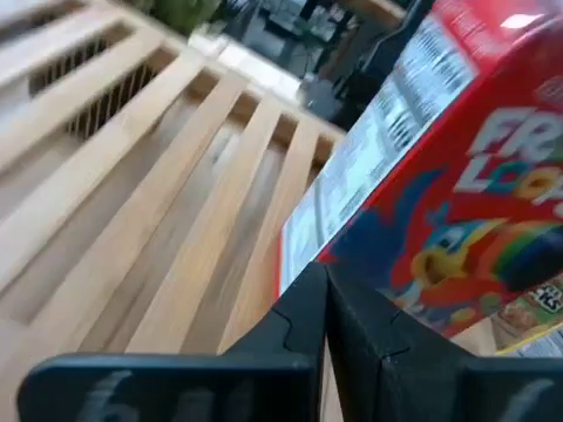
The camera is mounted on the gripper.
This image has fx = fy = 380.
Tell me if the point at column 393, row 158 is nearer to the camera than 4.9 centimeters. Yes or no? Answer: no
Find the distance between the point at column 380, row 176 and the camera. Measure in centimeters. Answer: approx. 11.3 centimeters
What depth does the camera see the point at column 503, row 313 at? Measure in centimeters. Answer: approx. 47.1 centimeters
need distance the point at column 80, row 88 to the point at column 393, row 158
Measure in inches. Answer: approx. 5.8 inches
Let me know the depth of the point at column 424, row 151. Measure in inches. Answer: approx. 4.0 inches
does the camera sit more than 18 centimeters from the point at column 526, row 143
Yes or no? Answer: no
